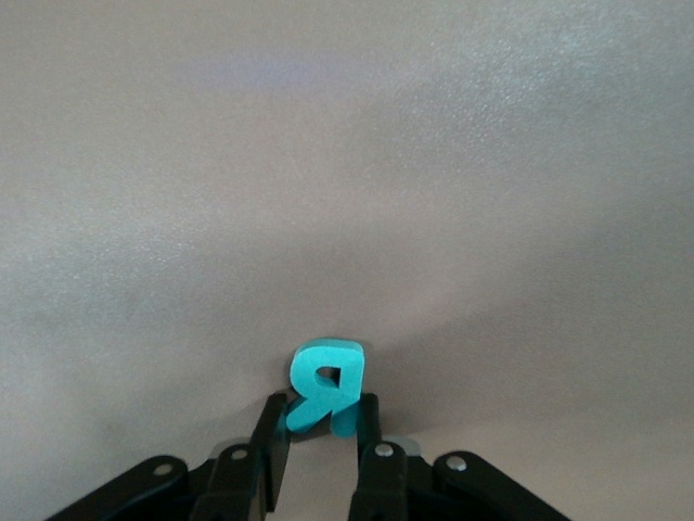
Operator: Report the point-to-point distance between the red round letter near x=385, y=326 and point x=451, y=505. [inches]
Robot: no red round letter visible
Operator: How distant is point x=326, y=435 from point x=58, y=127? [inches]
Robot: around 5.6 inches
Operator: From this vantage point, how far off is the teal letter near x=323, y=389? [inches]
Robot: around 5.6 inches
